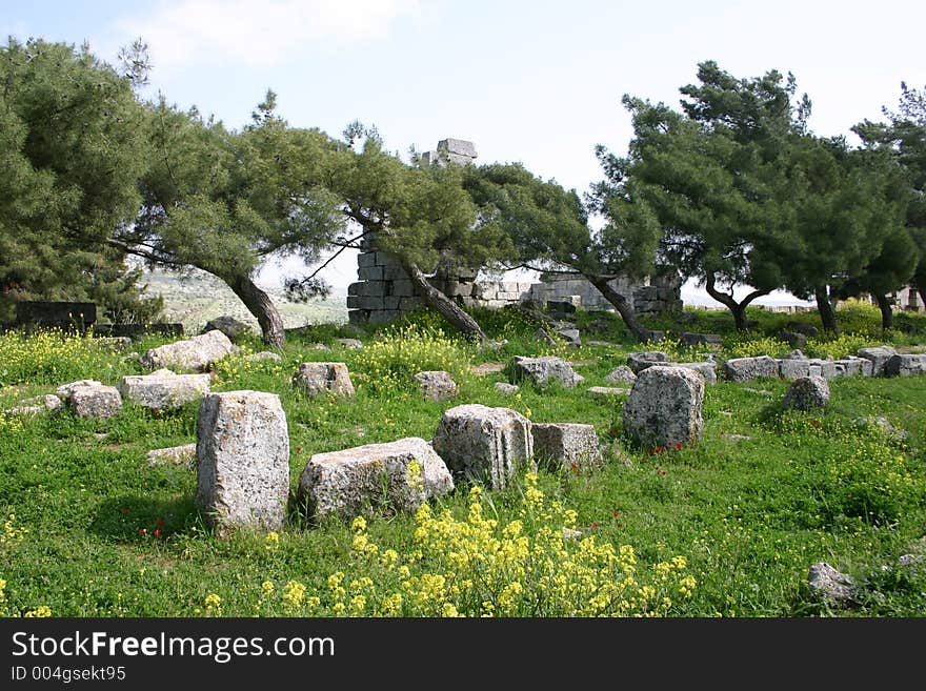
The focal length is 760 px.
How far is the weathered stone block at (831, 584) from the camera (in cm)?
500.0
